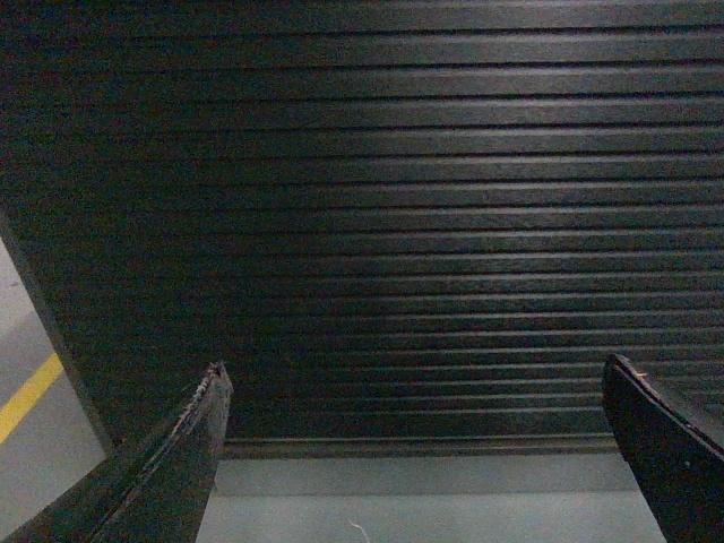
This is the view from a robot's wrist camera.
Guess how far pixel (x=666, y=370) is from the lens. Roughly 44.5 centimetres.
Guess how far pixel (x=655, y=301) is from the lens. Roughly 43.5 centimetres.
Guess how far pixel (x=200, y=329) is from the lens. Roughly 45.6 centimetres.
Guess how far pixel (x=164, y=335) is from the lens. Roughly 45.8 centimetres.
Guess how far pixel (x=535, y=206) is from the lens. Roughly 39.2 centimetres.
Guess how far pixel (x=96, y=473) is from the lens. Roughly 7.0 centimetres.
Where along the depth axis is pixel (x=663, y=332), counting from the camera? Around 44.6 centimetres.
